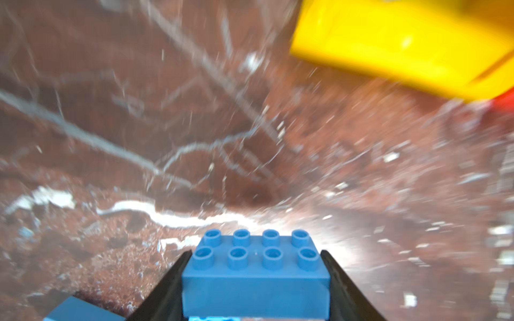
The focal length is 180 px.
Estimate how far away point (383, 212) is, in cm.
14.2
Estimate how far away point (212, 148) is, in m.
0.14
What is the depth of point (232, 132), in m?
0.14
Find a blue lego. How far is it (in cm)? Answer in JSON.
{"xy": [75, 310], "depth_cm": 14.2}
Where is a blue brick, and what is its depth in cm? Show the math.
Pixel: (252, 276)
Edge pixels: (183, 272), (329, 275)
Apparent size = sqrt((329 - 183)^2 + (275 - 272)^2) = 146 px
Actual size: about 6.1 cm
Distance = focal length * actual size / apparent size = 180 * 6.1 / 146 = 7.5 cm
